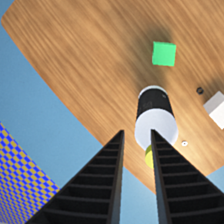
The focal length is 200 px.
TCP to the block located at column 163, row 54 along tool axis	19.0 cm
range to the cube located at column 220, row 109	33.5 cm
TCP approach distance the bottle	9.4 cm
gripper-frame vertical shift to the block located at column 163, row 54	3.5 cm up
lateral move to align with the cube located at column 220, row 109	15.3 cm to the right
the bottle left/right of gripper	Right
